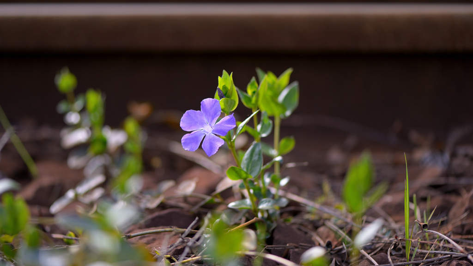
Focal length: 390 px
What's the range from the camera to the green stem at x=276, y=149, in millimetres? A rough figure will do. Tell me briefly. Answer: I'd estimate 314 mm.
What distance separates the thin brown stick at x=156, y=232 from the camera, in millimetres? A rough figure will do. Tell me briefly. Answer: Estimated at 263 mm.
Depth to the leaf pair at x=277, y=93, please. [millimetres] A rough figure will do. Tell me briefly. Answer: About 302 mm.
